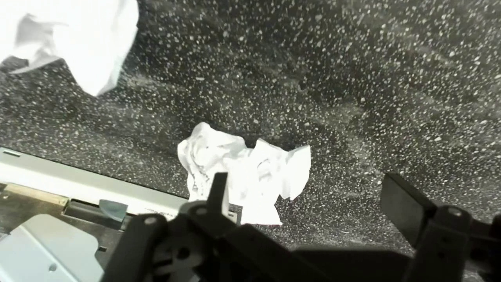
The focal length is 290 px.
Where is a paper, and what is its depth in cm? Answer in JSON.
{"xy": [268, 170], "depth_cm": 28.7}
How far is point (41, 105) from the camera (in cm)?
26.1
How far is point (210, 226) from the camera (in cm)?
10.5
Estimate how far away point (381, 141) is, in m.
0.275
